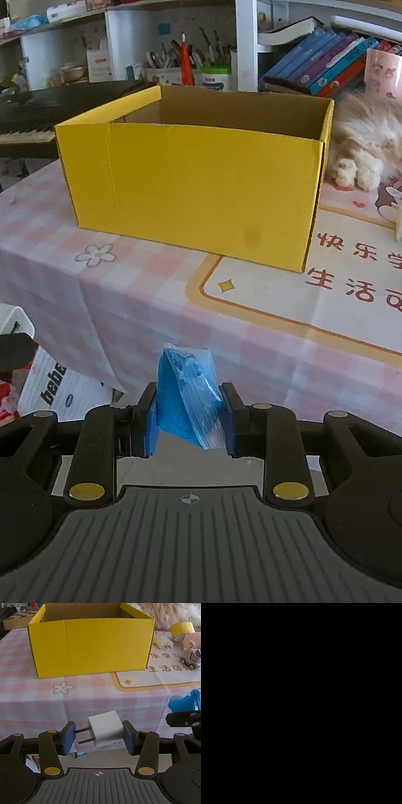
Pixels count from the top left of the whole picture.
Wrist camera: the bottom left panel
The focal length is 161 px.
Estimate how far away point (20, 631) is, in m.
0.54
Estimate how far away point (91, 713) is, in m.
0.29
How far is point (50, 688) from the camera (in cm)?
28.7
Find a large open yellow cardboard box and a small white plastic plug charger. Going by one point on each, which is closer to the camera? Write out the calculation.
Large open yellow cardboard box: pixel (90, 644), depth ~ 28.2 cm
Small white plastic plug charger: pixel (105, 730), depth ~ 13.1 cm
Depths: 13.1 < 28.2
Answer: small white plastic plug charger
